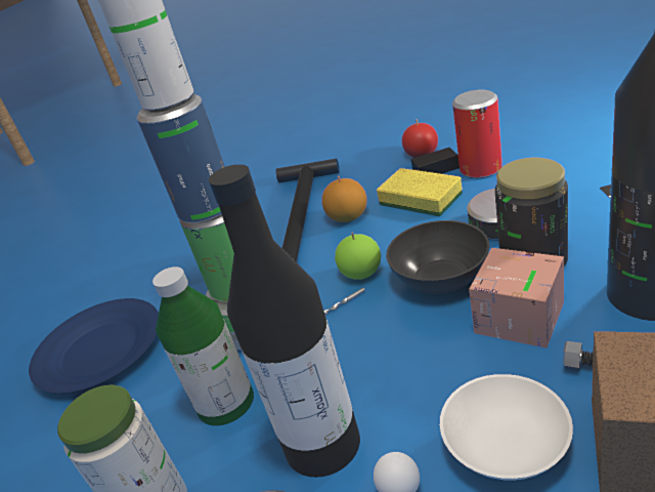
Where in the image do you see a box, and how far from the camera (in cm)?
(437,161), 96.8 cm

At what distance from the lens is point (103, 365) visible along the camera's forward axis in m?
0.761

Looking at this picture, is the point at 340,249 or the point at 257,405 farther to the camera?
the point at 340,249

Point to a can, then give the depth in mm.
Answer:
(184, 157), 592 mm

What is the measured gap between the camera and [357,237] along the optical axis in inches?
30.70

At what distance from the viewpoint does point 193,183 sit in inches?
23.96

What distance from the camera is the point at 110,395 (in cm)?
51.1

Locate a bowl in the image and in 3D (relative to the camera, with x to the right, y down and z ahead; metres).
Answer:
(506, 426), at (0.165, 0.167, 0.557)

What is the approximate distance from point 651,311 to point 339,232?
0.434 m

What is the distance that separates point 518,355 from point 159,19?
0.481 meters

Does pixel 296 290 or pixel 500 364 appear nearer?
pixel 296 290

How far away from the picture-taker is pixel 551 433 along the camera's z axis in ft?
1.755

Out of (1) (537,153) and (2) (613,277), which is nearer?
(2) (613,277)

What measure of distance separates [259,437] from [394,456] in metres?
0.162

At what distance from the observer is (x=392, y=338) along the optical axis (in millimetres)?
692

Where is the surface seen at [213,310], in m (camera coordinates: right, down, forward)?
(-0.112, 0.063, 0.594)

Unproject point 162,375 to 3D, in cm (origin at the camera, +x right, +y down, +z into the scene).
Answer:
(-19.9, 15.6, 72.7)

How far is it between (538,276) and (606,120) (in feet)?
1.691

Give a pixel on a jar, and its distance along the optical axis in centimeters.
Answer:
(116,444), 48.6 centimeters

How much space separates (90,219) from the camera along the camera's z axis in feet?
3.718

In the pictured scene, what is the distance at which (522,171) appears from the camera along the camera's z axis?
0.686 metres
